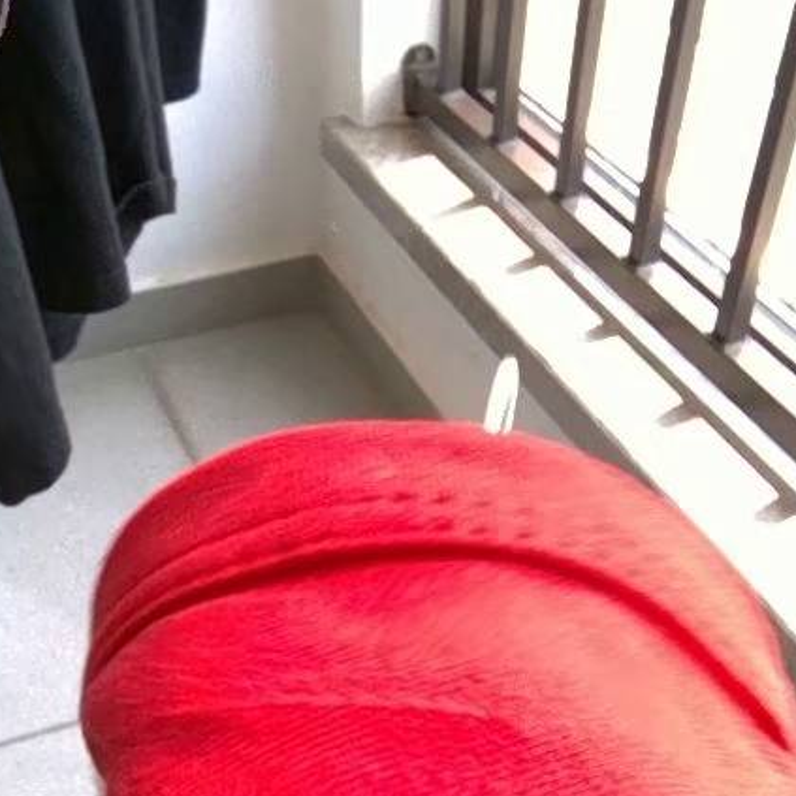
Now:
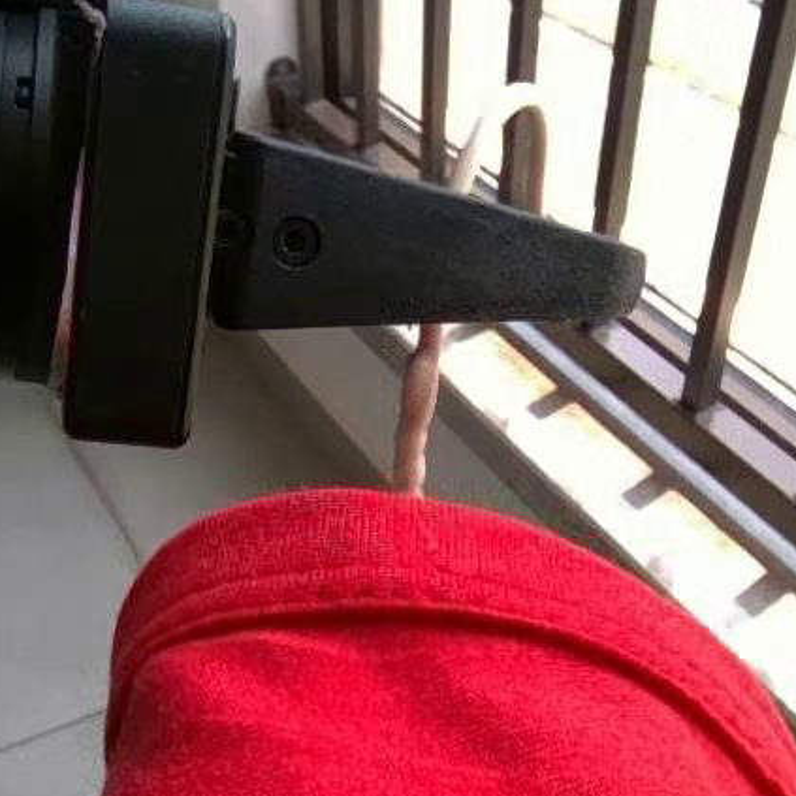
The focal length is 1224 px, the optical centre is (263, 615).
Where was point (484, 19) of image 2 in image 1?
[639, 16]
